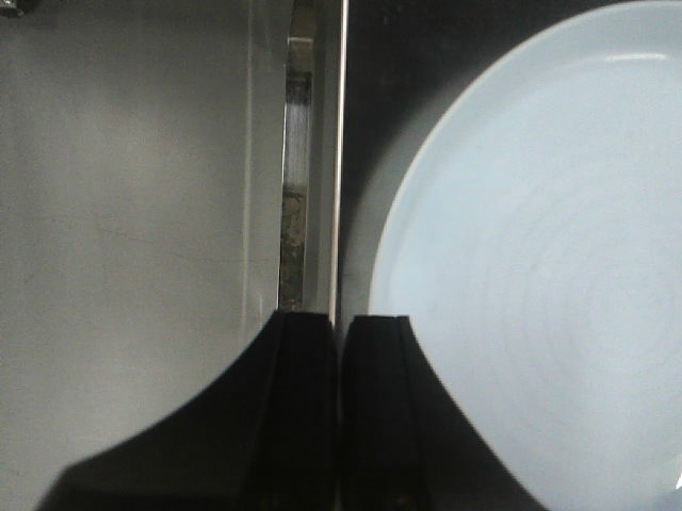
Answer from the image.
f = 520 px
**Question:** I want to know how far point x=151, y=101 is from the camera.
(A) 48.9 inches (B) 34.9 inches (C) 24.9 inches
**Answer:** B

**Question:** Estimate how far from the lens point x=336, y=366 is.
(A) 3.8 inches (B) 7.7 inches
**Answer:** A

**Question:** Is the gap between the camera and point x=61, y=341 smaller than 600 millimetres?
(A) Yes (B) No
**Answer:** B

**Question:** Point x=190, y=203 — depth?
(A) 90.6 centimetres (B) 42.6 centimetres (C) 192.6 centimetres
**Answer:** A

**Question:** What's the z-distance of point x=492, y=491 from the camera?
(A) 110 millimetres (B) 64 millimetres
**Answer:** B

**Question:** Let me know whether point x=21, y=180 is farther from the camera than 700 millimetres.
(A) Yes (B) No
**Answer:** A

